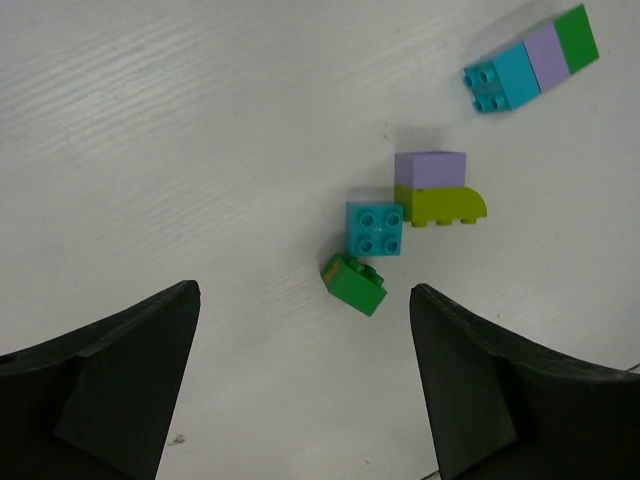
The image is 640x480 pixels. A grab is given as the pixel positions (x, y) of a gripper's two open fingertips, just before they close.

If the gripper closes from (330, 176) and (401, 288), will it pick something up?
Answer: Yes

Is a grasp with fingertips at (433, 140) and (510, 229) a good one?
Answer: No

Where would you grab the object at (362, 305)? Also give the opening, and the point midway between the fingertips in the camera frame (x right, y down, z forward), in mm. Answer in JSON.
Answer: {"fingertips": [[340, 174], [421, 253]], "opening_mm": 75, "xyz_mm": [42, -19, 246]}

